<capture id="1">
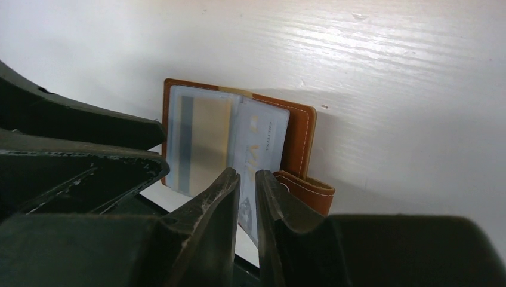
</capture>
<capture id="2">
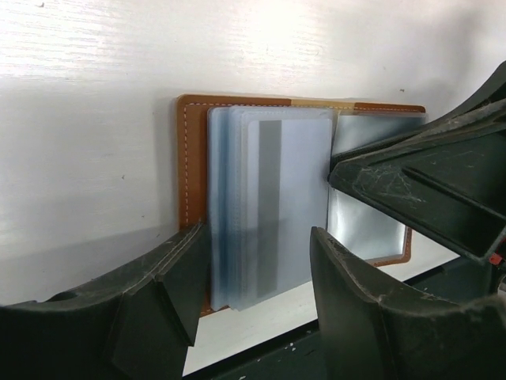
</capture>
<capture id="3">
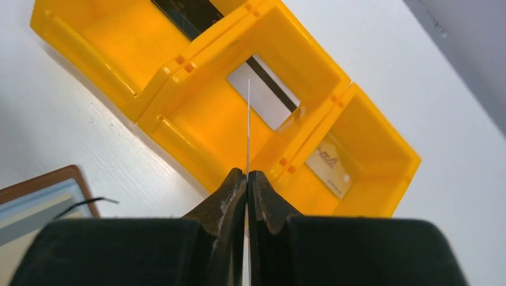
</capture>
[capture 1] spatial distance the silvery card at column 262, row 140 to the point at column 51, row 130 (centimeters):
13.9
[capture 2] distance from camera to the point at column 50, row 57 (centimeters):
11.9
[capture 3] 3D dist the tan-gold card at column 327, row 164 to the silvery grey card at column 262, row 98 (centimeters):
11.5
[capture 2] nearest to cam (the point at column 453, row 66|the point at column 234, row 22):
point at column 234, row 22
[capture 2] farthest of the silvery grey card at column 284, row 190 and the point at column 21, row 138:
silvery grey card at column 284, row 190
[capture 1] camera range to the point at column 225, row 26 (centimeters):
20.2
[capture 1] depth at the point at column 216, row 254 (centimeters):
7.7
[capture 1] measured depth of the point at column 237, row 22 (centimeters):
19.6
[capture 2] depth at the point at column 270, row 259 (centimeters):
16.8
